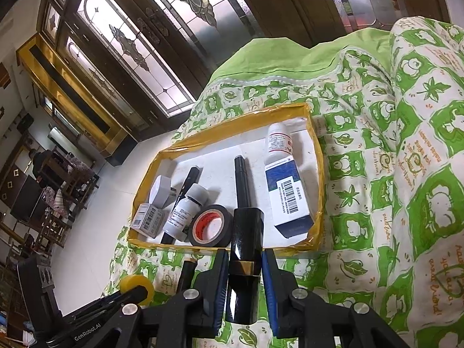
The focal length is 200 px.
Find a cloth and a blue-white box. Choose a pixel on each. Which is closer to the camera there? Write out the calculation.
Cloth: at (413, 188), depth ≈ 9.4 cm
Blue-white box: at (291, 212), depth ≈ 17.9 cm
Depths: 9.4 < 17.9
Answer: cloth
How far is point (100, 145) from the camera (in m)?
2.314
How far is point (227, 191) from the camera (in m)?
0.283
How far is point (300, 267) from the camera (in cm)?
18.3
